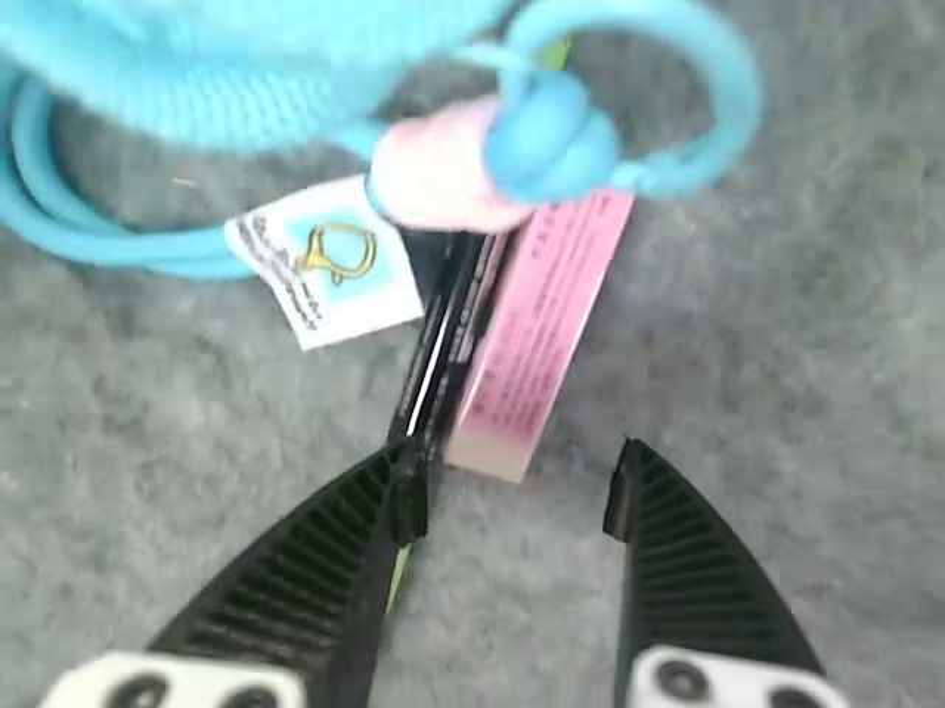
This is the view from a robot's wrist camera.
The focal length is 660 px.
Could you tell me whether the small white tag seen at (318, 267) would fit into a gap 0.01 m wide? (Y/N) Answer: N
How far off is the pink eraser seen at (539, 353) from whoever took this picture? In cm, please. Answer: ~12.1 cm
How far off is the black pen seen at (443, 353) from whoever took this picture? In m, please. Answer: ~0.127 m
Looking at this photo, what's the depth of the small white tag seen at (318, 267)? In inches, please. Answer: ~4.9 in
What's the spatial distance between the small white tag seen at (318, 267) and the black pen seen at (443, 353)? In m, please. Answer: ~0.028 m
